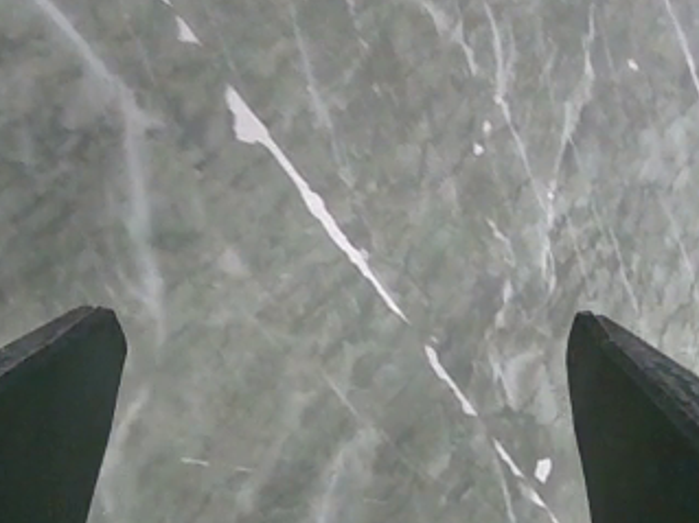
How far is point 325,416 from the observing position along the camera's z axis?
317mm

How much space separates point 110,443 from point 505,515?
5.50 inches

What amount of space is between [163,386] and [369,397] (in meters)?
0.07

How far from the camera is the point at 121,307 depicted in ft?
0.97

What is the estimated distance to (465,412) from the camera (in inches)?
13.27

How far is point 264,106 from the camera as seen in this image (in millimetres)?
329

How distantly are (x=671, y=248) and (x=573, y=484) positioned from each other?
110mm

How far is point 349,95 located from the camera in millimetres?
344

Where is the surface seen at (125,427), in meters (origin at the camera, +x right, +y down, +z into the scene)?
(-0.067, 0.050, 0.291)

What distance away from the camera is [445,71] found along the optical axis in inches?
14.26

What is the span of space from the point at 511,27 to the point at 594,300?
0.378 feet

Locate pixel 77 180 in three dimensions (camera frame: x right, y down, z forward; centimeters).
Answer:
(-8.5, -2.6, 29.9)

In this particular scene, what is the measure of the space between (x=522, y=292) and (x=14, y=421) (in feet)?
0.88

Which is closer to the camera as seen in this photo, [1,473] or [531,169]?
[1,473]

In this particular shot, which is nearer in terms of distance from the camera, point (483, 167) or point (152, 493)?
point (152, 493)

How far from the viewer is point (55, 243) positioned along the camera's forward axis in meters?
0.29

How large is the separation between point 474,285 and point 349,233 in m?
0.05

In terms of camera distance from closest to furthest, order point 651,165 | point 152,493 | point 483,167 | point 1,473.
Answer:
1. point 1,473
2. point 152,493
3. point 483,167
4. point 651,165

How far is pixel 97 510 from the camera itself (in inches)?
11.15

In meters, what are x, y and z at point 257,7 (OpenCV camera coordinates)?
(-0.033, -0.091, 0.335)

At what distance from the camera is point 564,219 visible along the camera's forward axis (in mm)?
371

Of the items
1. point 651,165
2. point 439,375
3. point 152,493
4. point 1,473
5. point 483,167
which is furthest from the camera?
point 651,165
